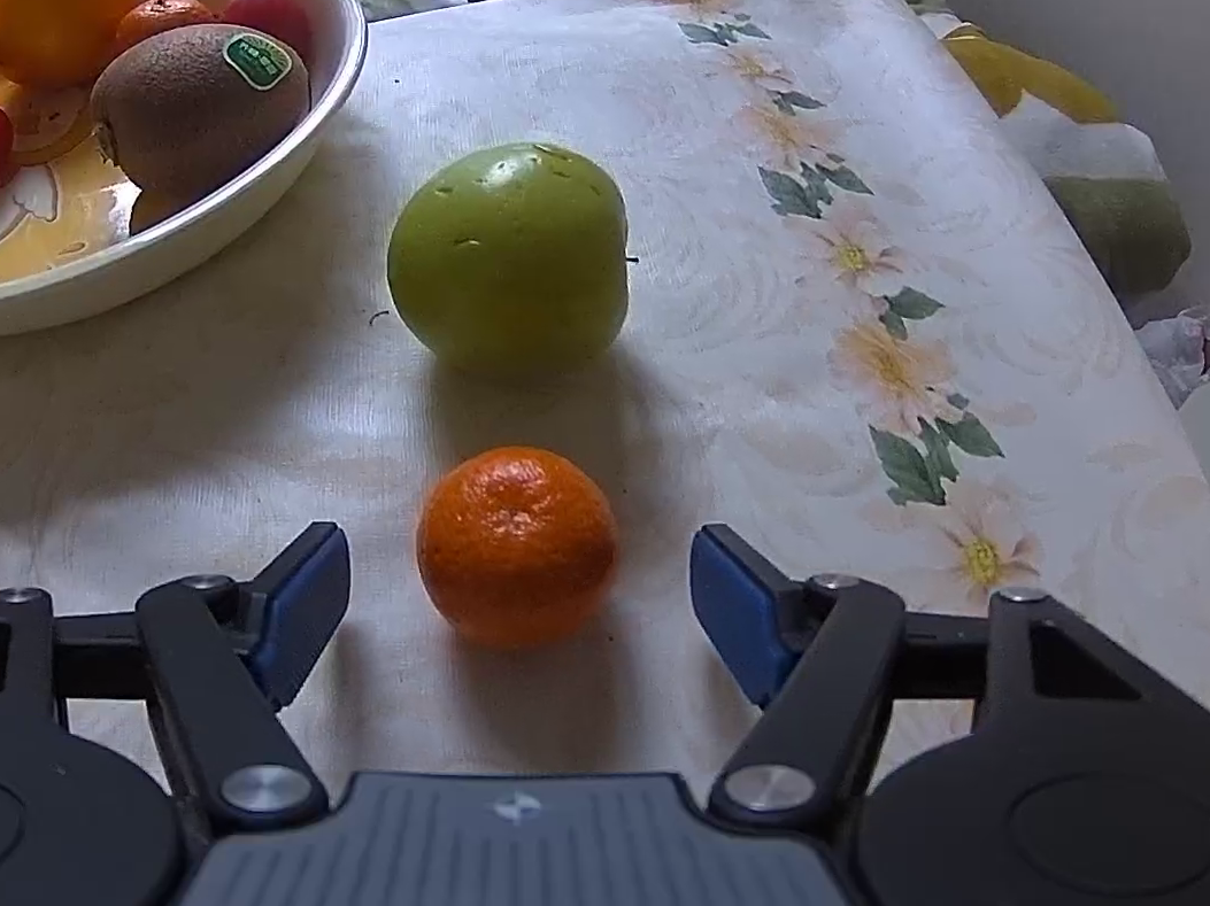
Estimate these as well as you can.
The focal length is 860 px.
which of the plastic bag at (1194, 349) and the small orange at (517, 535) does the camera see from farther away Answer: The plastic bag.
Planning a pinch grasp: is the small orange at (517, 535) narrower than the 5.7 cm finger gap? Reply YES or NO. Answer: YES.
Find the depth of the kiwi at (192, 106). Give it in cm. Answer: 20.2 cm.
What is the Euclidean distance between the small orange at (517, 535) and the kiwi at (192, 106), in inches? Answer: 5.4 in.
